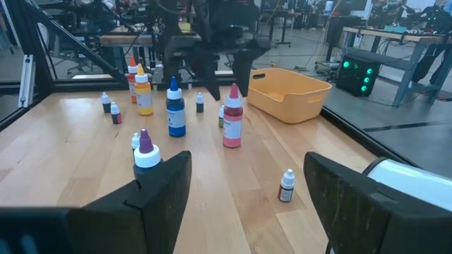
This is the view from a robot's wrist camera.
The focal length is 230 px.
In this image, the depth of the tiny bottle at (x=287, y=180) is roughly 298 mm.
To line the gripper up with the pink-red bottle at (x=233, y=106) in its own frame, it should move 2 mm right and 53 mm down.
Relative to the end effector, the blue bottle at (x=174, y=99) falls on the left.
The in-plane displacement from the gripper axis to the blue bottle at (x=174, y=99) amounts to 105 mm left and 48 mm down.
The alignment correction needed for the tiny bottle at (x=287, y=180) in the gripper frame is 70 mm right and 116 mm down.
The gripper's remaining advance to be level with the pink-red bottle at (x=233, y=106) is 288 mm.
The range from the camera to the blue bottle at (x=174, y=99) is 422 mm.
